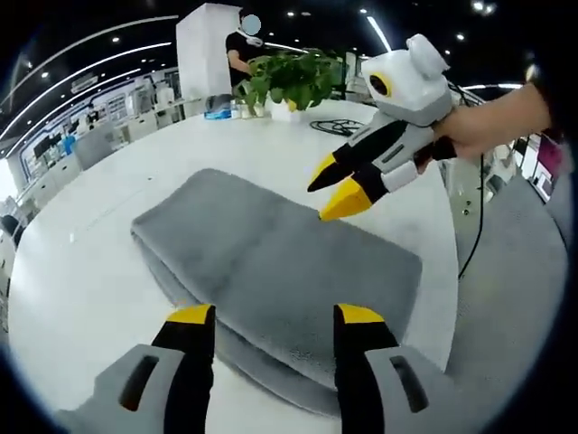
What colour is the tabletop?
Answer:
White
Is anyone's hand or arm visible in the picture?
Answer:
Yes, on the right
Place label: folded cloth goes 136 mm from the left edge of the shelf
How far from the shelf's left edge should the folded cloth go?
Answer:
136 mm
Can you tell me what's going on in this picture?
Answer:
A folded grey cloth lies on a white table between yellow-tipped gripper fingers, while a hand holds another yellow-tipped gripper over it and a leafy plant stands behind.
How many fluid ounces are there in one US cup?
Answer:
There are 8 US fluid ounces in one US cup.
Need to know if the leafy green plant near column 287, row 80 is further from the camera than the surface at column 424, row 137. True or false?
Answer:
true
